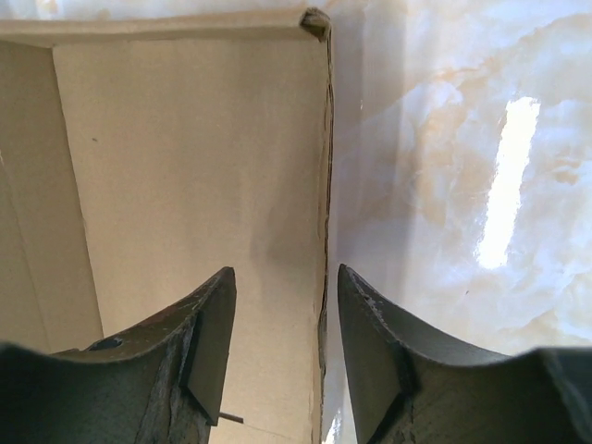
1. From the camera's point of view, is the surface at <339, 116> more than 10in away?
No.
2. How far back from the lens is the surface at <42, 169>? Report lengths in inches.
6.5in.
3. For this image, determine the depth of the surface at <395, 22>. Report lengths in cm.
12.4cm.
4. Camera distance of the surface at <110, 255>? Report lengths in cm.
19.3cm.
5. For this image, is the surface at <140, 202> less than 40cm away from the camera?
Yes.
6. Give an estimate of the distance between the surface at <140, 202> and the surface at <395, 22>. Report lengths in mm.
136mm.
